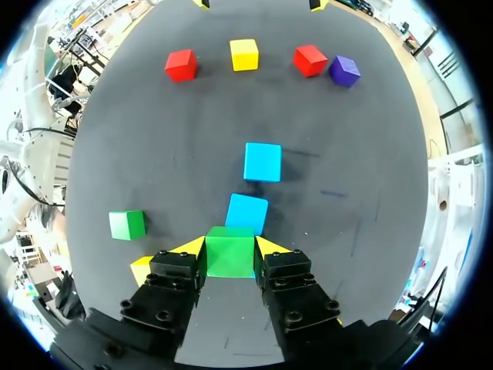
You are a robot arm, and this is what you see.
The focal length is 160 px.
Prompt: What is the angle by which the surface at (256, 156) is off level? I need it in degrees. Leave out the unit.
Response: 0

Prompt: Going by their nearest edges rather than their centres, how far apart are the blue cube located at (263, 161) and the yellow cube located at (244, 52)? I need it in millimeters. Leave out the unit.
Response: 104

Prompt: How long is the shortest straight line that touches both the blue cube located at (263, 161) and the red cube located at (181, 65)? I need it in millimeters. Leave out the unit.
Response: 118

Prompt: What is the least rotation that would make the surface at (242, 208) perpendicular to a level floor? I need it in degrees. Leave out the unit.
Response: 89

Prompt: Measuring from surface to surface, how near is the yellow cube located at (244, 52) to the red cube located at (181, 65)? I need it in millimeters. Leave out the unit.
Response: 45

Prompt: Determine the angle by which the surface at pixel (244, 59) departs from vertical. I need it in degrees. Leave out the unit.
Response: 5

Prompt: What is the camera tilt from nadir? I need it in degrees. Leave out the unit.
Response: 2

